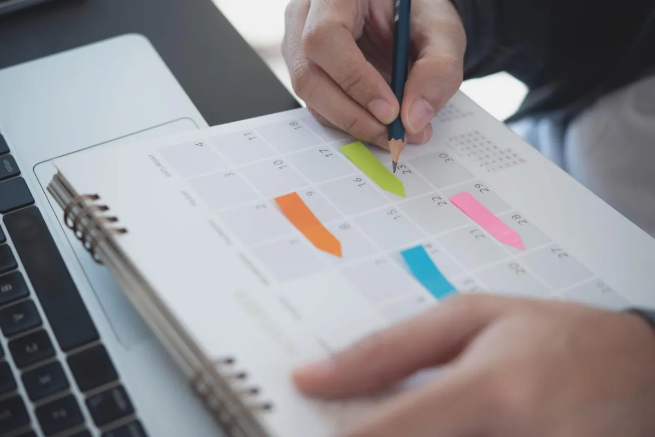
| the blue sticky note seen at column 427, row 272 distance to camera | 370 millimetres. |
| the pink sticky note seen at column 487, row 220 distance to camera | 400 millimetres. |
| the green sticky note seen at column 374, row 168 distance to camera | 425 millimetres. |
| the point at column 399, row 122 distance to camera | 429 millimetres. |
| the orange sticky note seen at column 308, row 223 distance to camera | 385 millimetres. |
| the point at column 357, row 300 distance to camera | 353 millimetres. |
